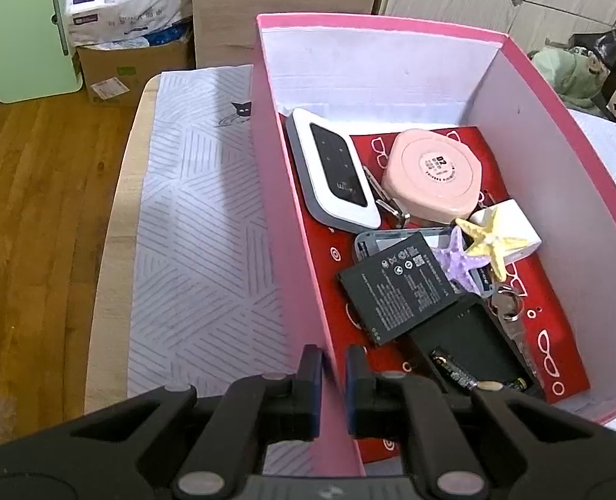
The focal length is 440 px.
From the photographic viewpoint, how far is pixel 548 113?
0.934ft

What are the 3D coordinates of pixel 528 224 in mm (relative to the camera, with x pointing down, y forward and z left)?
(-19, 302, -164)

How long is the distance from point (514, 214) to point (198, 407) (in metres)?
0.287

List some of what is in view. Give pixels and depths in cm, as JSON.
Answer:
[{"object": "flat black battery", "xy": [396, 290], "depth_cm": 26.0}, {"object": "white block", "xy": [517, 225], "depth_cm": 30.0}, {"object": "purple starfish", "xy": [461, 263], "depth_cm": 28.0}, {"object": "white patterned cloth", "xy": [201, 219], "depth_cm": 30.9}, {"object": "pink box", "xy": [586, 219], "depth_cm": 26.0}, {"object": "black case", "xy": [473, 349], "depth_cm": 25.4}]

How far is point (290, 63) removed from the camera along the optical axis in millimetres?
309

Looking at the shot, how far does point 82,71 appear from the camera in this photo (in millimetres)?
1290

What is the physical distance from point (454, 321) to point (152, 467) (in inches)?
8.97

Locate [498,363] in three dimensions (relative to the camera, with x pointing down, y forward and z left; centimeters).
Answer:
(7.0, 25.1, -11.8)

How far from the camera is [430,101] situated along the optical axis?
0.367 m

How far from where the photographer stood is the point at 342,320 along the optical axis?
0.254 metres

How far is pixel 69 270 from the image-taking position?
1040 millimetres

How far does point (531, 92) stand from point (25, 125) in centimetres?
155.3

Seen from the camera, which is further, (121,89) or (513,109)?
(121,89)

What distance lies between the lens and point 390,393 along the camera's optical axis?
3.94 inches

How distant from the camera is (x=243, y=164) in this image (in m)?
0.339

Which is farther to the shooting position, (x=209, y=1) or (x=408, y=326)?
(x=209, y=1)

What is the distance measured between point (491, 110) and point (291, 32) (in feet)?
0.615

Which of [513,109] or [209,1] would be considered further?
[209,1]
